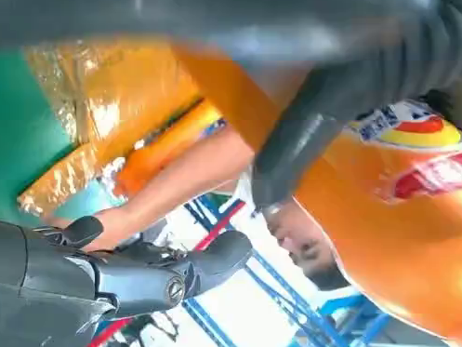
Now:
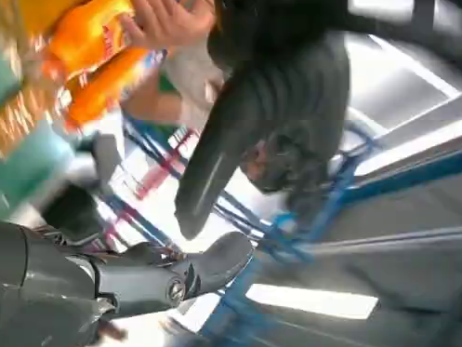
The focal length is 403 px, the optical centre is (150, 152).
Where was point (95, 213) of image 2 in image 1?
hidden
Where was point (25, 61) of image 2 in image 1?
[80, 122]
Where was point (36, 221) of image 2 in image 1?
hidden
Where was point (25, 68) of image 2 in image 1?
[79, 129]
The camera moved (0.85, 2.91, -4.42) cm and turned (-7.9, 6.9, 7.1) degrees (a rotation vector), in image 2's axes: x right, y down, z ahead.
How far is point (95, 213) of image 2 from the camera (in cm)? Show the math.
Match in image 1: hidden, so can't triangulate
Estimated depth ≈ 122.5 cm
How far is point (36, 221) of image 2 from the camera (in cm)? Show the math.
Match in image 1: hidden, so can't triangulate
Estimated depth ≈ 107.0 cm
